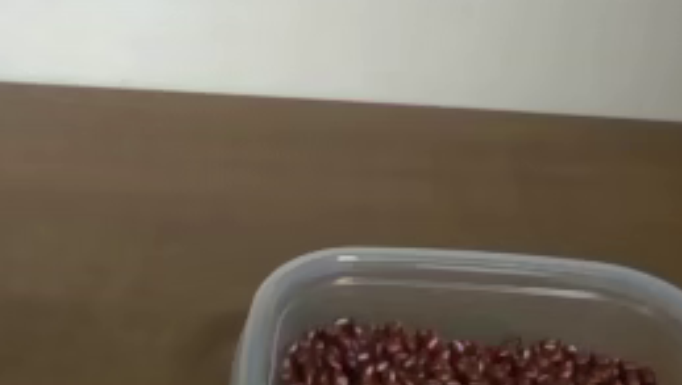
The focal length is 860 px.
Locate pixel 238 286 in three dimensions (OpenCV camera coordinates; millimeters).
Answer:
(-51, 46, 420)

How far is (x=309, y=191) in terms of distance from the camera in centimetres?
50.7

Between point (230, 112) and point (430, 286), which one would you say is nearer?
point (430, 286)

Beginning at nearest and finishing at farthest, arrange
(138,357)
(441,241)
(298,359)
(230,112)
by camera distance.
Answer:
(298,359), (138,357), (441,241), (230,112)

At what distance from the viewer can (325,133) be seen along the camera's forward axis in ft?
1.895

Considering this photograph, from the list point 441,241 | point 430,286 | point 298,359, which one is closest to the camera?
point 298,359

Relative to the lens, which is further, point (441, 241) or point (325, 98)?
point (325, 98)

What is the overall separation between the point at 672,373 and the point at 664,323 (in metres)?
0.017

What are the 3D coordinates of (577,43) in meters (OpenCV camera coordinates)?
(0.164, -0.103, 0.598)

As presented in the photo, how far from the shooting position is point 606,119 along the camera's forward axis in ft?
2.040

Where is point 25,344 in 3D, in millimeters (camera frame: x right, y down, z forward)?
(-139, 67, 372)

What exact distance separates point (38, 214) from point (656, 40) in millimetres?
422

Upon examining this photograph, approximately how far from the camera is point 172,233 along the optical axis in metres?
0.458

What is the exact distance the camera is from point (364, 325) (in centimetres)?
31.6

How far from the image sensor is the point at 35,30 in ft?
1.978

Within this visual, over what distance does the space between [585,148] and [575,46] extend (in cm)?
7.5

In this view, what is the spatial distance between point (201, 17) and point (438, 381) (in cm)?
37.8

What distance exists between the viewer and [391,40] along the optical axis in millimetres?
601

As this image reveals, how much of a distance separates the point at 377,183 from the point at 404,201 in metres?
0.026

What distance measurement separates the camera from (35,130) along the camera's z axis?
55.7 centimetres

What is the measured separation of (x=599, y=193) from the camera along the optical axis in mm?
524

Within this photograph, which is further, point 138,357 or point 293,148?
point 293,148

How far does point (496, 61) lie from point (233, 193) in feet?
0.731
